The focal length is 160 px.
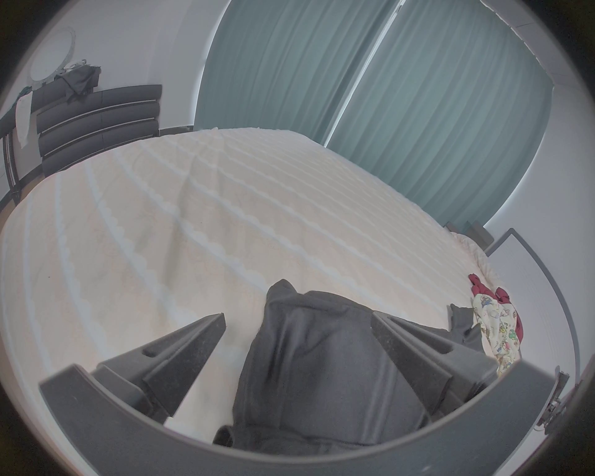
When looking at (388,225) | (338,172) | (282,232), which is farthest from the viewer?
(338,172)

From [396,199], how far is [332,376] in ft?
2.877

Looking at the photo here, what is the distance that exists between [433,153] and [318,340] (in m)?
1.586

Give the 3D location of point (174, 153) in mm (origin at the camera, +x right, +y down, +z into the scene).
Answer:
(-285, -196, 293)

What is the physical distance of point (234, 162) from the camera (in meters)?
0.355

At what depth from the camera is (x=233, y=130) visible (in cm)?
56.2

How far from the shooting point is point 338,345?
0.150 m

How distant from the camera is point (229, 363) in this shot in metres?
0.108

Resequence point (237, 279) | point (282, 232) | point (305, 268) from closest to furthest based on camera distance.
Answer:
1. point (237, 279)
2. point (305, 268)
3. point (282, 232)

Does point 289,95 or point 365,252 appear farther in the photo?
point 289,95

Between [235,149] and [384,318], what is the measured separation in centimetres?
51.0

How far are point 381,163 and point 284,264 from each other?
1.394m

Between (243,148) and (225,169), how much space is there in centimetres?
18.5

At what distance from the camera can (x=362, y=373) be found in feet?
0.439

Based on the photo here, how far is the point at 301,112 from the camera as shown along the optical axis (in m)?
1.172

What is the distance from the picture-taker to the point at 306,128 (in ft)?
4.076

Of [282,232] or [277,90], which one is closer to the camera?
[282,232]

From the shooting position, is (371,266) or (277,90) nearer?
(371,266)

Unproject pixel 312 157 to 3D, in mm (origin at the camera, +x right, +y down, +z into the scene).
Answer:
(66, -342, 644)

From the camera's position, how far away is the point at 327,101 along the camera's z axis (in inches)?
41.51

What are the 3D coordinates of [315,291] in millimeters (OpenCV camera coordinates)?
(22, 65, 190)

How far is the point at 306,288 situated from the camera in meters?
0.193

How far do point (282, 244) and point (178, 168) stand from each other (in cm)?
26.3
